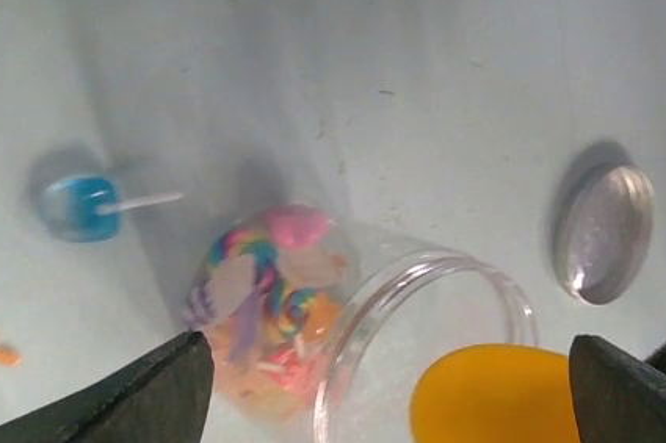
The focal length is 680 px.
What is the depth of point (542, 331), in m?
0.397
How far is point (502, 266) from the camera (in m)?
0.359
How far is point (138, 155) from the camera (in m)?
0.223
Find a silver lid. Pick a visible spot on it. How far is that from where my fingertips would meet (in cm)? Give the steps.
Where the fingertips would meet: at (385, 349), depth: about 14.9 cm
Silver lid: at (605, 219), depth: about 40.9 cm
Forward = object depth - fingertip depth = 40.9 - 14.9 = 26.0 cm
Right of the fingertips: about 13.0 cm
Down from the fingertips: about -4.8 cm
Distance = sqrt(forward^2 + right^2 + down^2) = sqrt(26.0^2 + 13.0^2 + (-4.8)^2) = 29.5 cm
